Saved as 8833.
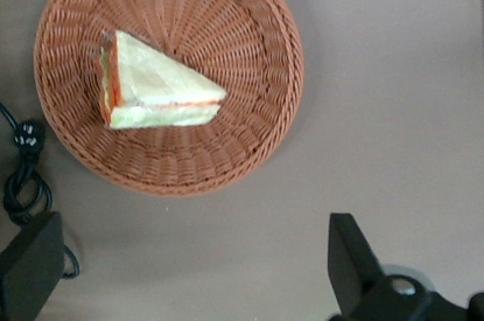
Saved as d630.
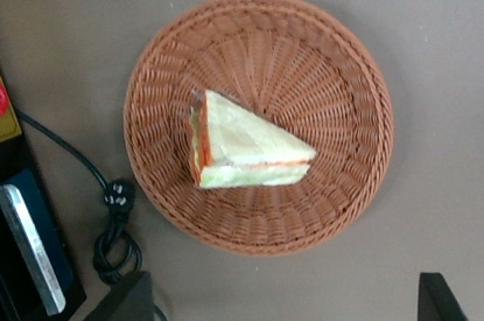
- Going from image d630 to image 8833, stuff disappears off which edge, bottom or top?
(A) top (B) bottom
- (A)
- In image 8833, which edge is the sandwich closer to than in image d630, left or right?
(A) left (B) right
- (A)
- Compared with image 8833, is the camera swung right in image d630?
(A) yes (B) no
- (B)
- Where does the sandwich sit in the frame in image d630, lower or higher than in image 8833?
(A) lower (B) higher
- (A)
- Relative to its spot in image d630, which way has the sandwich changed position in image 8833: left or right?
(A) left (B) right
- (A)
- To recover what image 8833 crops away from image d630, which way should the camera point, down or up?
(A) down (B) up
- (B)
